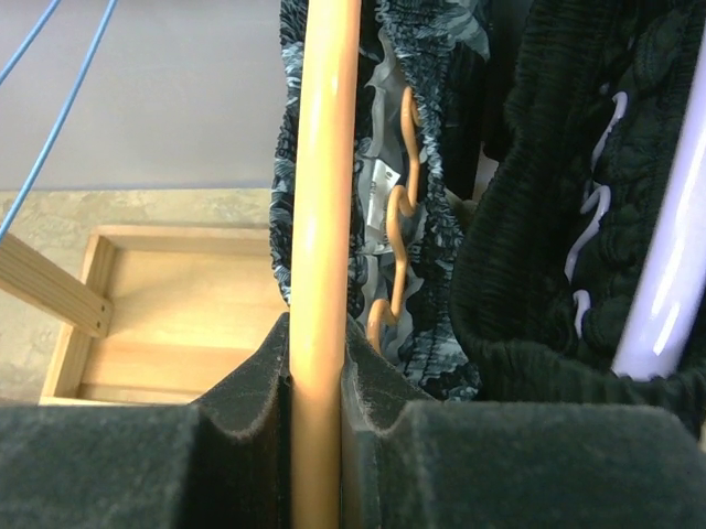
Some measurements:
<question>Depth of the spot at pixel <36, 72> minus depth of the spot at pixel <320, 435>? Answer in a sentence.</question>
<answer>The front-to-back separation from the spot at pixel <320, 435> back to the spot at pixel <36, 72> is 38.0 cm.</answer>
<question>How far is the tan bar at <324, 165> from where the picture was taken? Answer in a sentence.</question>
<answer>The tan bar at <324, 165> has a depth from the camera of 9.9 cm.</answer>
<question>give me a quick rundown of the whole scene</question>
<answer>Dark, textured fabric items fill the upper right, with glossy orange and lavender bars and wavy pieces in matching colours. On the left there's a light wooden frame with a flat panel, a wooden post and thin blue cords, over a mottled beige surface with a grey wall behind. The dark gripper fingers are at the bottom.</answer>
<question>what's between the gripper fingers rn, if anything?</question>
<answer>A smooth, glossy orange bar is between the fingers.</answer>
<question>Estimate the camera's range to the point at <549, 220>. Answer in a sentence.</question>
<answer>The camera is separated from the point at <549, 220> by 18.6 cm.</answer>
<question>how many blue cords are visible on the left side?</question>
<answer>Two blue cords are visible.</answer>
